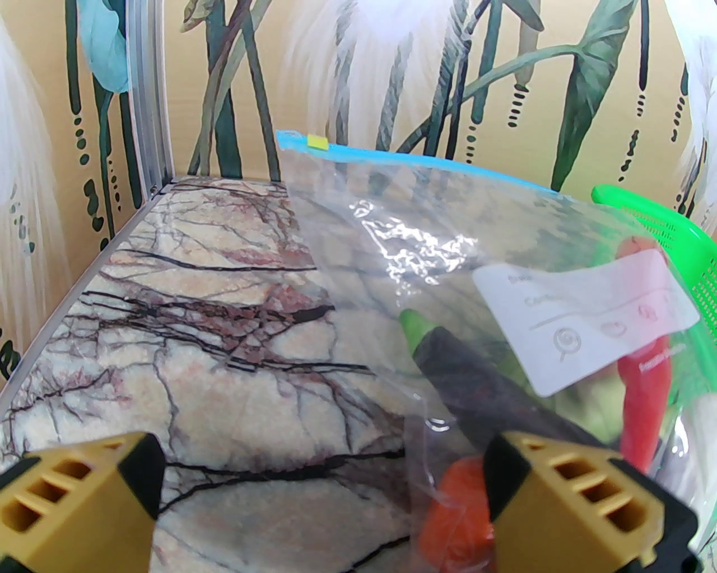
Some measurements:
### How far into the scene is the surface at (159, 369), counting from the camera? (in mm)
Roughly 221 mm

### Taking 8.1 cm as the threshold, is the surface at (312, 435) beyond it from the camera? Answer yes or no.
Yes

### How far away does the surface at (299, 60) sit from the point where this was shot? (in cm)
Roughly 35.9 cm

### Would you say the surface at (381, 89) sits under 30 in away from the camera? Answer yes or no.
Yes

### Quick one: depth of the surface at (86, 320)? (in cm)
Roughly 24.3 cm

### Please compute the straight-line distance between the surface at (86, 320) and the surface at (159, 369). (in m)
Roughly 0.084 m

